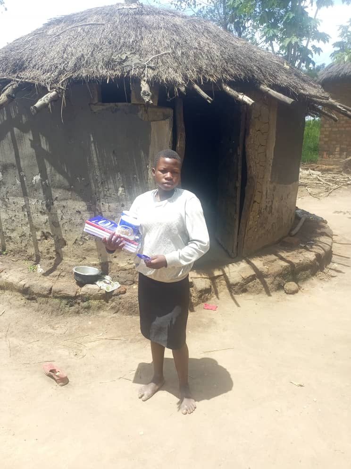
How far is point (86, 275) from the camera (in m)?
3.820
